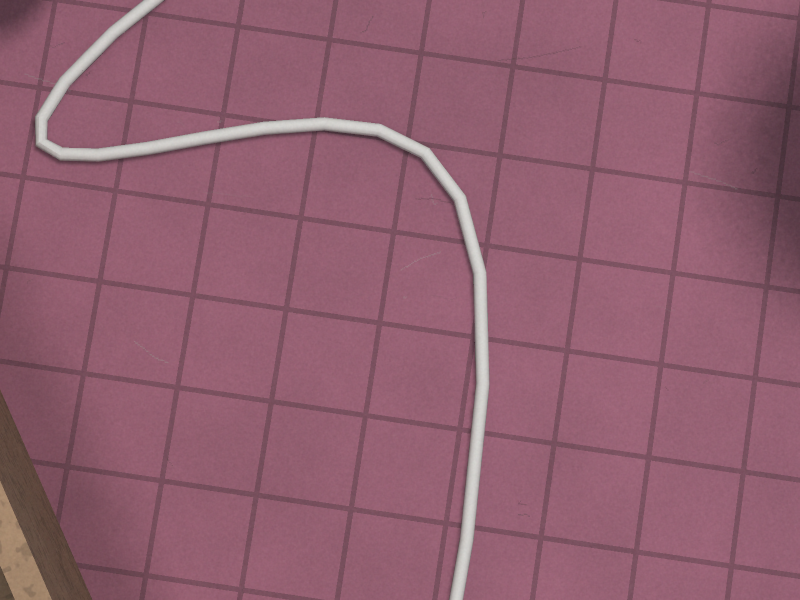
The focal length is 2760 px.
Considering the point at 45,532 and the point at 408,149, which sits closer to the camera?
the point at 45,532

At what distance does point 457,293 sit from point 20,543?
0.531 ft

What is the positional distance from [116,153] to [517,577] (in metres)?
0.133

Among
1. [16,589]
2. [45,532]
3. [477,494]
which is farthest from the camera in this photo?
[477,494]

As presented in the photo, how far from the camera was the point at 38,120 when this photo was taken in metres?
0.633

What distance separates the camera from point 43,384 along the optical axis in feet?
2.047

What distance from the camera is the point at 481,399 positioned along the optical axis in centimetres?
62.1

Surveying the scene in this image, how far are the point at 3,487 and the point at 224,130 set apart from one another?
0.155 meters

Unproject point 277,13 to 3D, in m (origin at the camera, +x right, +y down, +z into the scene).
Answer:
(-0.029, -0.067, 0.642)

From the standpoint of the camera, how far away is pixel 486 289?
62.7cm

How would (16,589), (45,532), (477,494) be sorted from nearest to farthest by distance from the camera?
(16,589), (45,532), (477,494)

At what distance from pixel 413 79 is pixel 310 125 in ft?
0.088

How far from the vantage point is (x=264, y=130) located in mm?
633

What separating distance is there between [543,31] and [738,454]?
0.355 feet

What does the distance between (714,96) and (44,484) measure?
0.177 metres

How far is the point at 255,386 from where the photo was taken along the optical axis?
2.048 feet

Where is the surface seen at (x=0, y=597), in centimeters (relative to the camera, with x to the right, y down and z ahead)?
(-8.9, 6.6, 61.1)

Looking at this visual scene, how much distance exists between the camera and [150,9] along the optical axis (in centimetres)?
63.9

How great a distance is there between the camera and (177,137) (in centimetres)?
63.3

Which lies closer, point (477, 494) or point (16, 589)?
point (16, 589)

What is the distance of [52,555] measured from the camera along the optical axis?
1.800ft

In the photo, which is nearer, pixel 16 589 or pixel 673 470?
pixel 16 589

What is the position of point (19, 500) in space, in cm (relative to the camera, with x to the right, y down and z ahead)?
(-7.2, 3.8, 52.6)
